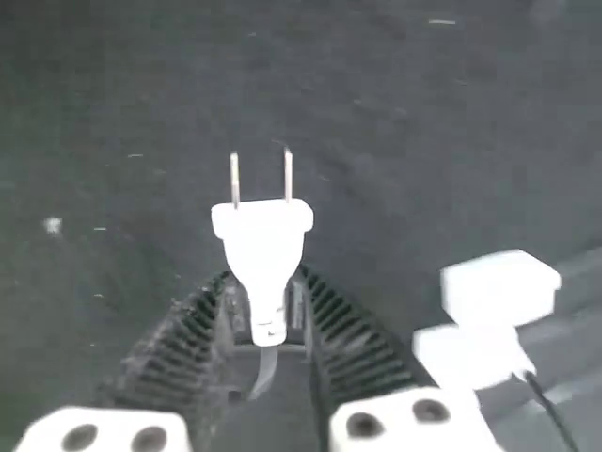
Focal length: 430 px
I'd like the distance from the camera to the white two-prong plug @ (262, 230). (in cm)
About 11.9cm

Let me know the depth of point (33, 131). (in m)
About 0.161m

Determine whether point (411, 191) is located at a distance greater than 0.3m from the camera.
Nope

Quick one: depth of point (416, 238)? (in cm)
About 21.9cm

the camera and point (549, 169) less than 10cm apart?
Nope

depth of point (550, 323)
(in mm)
About 265mm

